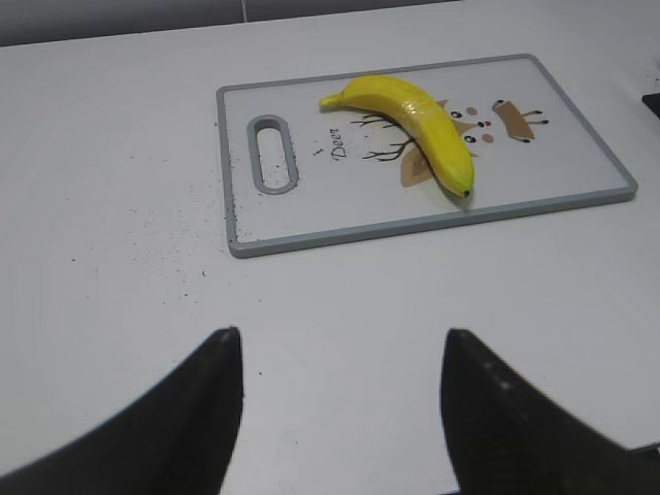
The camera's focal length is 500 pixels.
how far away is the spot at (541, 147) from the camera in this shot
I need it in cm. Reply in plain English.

The spot at (541, 147) sits 47.6 cm from the camera.

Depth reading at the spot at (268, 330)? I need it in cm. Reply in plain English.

Judging by eye, the spot at (268, 330) is 37.0 cm from the camera.

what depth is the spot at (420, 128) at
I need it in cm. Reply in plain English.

The spot at (420, 128) appears at a camera distance of 45.8 cm.

